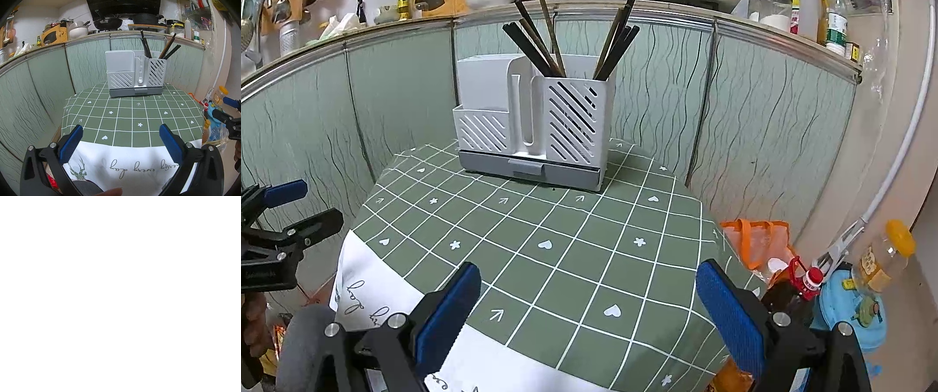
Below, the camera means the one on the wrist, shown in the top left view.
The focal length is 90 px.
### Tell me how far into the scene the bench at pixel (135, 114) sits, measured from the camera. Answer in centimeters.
around 30 cm

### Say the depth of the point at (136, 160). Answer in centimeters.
around 18 cm

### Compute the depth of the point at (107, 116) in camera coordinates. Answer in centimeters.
around 30 cm

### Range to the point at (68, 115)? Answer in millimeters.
around 310 mm

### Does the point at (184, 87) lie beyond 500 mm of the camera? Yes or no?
yes

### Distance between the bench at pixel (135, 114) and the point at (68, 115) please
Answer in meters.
around 0.25 m

